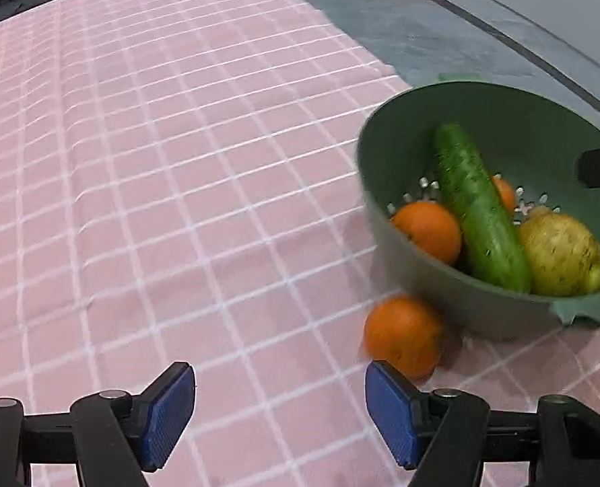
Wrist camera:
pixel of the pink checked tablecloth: (x=108, y=174)
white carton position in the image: Not in view
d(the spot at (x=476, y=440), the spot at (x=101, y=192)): 14.9 inches
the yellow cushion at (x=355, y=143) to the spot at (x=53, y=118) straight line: No yellow cushion visible
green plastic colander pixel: (x=411, y=126)
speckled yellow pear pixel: (x=563, y=254)
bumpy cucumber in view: Yes
